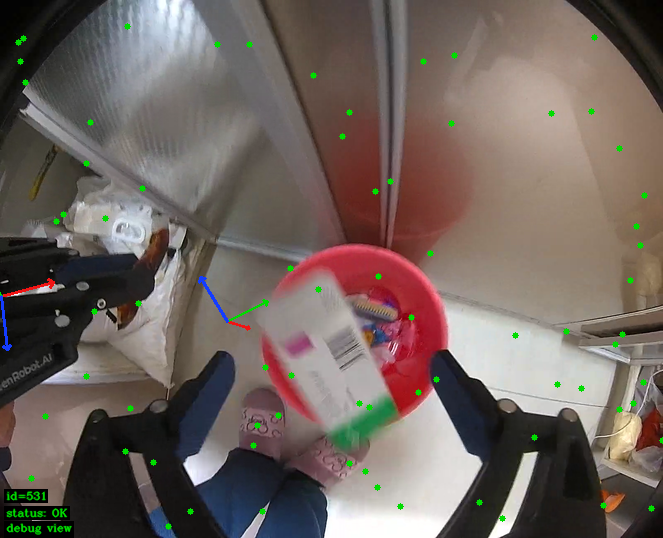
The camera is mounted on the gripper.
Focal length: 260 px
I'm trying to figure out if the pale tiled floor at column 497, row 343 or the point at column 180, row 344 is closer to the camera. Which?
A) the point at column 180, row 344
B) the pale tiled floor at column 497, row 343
B) the pale tiled floor at column 497, row 343
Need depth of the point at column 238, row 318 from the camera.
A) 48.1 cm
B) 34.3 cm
A) 48.1 cm
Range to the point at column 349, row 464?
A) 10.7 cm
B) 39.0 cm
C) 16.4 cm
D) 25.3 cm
B) 39.0 cm
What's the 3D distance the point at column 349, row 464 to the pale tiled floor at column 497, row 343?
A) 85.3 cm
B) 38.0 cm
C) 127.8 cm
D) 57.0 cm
B) 38.0 cm
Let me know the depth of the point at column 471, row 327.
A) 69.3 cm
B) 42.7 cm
B) 42.7 cm
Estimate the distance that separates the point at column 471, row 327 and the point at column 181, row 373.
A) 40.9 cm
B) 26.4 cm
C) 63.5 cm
C) 63.5 cm
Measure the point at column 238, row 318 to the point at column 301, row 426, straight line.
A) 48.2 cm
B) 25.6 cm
B) 25.6 cm
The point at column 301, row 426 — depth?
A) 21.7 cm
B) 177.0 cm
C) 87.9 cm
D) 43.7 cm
D) 43.7 cm
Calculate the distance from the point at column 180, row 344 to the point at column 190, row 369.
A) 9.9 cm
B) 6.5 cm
B) 6.5 cm
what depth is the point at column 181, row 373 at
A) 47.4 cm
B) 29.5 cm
A) 47.4 cm
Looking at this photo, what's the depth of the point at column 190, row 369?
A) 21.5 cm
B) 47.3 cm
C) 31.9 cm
B) 47.3 cm
